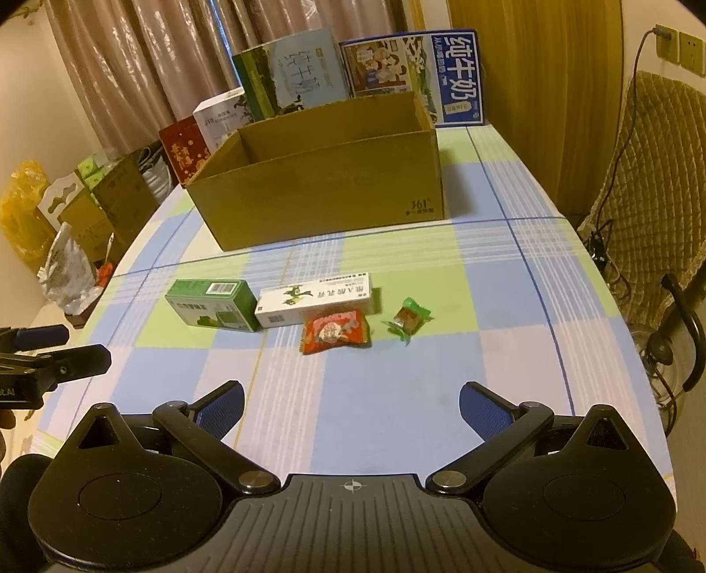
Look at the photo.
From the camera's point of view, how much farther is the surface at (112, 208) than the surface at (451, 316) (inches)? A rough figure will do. 29
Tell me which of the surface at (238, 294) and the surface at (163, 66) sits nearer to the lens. surface at (238, 294)
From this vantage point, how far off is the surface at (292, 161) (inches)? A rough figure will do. 15
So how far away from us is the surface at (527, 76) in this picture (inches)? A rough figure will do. 23
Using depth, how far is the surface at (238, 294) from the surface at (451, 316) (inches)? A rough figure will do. 9
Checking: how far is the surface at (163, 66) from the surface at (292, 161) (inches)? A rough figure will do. 62
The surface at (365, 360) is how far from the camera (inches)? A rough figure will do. 12
